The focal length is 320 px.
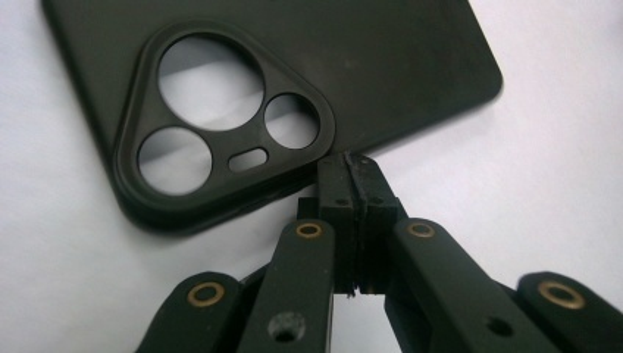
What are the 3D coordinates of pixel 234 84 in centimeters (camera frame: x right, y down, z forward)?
(-2.6, -3.1, 10.7)

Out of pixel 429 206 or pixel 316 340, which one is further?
pixel 429 206

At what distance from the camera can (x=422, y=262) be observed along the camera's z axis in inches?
2.43

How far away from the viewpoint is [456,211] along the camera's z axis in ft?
0.445

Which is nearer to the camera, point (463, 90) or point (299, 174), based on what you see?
point (299, 174)

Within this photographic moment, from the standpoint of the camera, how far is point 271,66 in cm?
10.4

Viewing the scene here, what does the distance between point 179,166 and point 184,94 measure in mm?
23

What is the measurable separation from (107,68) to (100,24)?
0.046ft

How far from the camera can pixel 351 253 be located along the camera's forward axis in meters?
0.077

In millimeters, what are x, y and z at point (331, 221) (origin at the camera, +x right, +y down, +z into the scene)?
(5, 10, 75)

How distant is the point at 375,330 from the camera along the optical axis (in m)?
0.110

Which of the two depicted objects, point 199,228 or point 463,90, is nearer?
point 199,228

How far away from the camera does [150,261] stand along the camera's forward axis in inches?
3.45

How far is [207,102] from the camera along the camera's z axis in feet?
0.336

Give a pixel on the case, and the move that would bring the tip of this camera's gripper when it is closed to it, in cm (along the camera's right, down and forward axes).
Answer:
(294,81), offset (-1.5, -3.3, -0.6)

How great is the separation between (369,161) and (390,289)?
39 mm

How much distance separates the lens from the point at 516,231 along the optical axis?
148 millimetres

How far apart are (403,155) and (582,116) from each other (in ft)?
0.462
